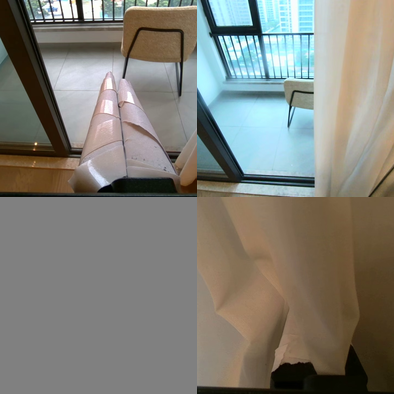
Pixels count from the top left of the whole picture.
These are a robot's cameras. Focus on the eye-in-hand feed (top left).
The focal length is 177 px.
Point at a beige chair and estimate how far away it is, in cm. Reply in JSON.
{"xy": [158, 35], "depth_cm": 131.7}
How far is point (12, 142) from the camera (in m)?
1.255
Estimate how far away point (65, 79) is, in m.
1.991
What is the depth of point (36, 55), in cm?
74.1
